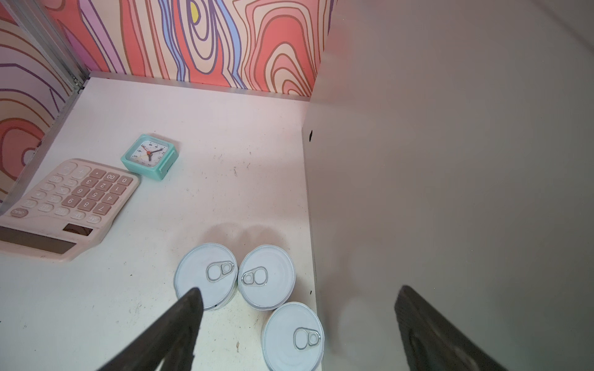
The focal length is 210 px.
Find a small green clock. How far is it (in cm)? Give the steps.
Location: (149, 159)
Edges: (143, 175), (156, 138)
Size in pixels = √((156 − 143)² + (175 − 138)²) = 39 px
Physical size ≈ 6.8 cm
Distance from the camera = focal length × physical size ÷ size in pixels = 210 × 6.8 ÷ 39 = 36.6 cm
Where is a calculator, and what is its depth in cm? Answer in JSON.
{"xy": [60, 219], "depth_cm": 28.9}
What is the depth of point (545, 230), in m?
0.085
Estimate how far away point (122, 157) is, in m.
0.341
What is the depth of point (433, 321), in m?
0.069
